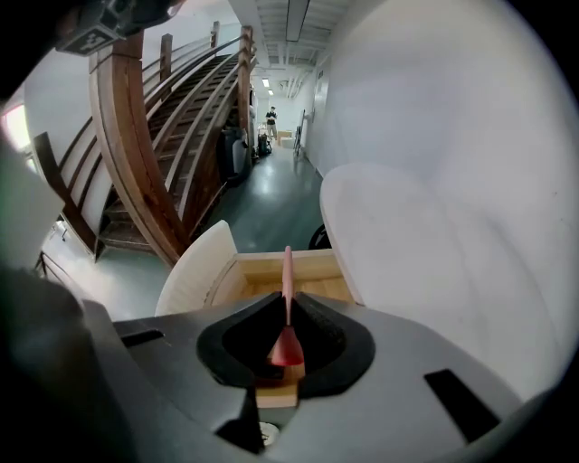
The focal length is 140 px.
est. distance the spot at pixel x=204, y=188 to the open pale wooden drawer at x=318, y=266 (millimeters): 1336
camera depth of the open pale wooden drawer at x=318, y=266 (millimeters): 302
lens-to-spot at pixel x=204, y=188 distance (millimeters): 1167
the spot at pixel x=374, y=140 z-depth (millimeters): 770
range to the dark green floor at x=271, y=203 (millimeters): 1617
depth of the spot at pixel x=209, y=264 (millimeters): 203
